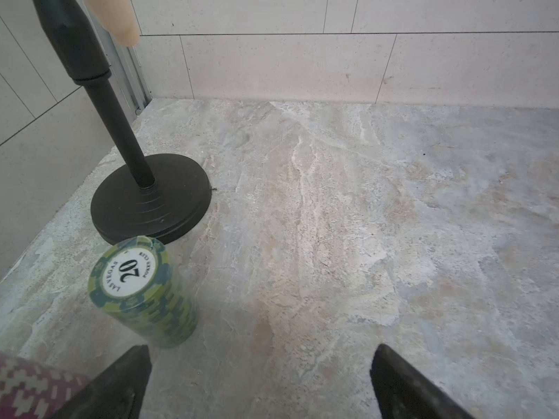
which one is more distant the spot at pixel (69,62) or the spot at pixel (422,240)
The spot at pixel (422,240), it's more distant.
which one is more distant the spot at pixel (254,326) or the spot at pixel (442,240)
The spot at pixel (442,240), it's more distant.
which one is more distant the spot at pixel (373,251) or the spot at pixel (464,133)
The spot at pixel (464,133), it's more distant.
I'm checking: the spot at pixel (190,35) further than 0.2 m from the camera?
yes
how far apart the spot at pixel (464,133) and the spot at pixel (190,35)
I need it in meters.
Roughly 0.403 m.
